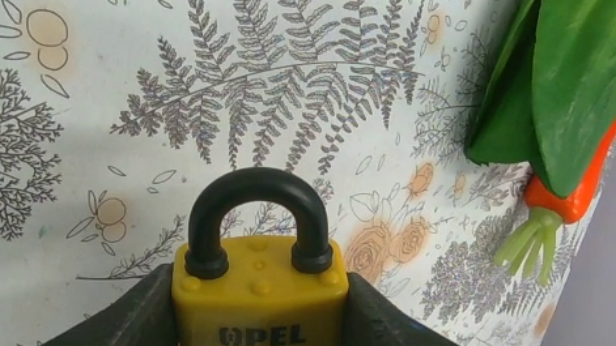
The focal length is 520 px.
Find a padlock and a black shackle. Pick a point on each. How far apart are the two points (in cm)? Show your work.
Padlock: at (259, 299), depth ~ 12.1 cm
Black shackle: at (245, 186), depth ~ 11.4 cm
Difference in the image plane ~ 2.6 cm
Depth difference = 12.1 - 11.4 = 0.7 cm
Total distance = sqrt(difference in the image plane**2 + depth difference**2) = sqrt(2.6**2 + 0.7**2) = 2.7 cm
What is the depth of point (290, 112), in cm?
20.7
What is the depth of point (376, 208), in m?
0.270
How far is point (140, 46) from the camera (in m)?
0.158
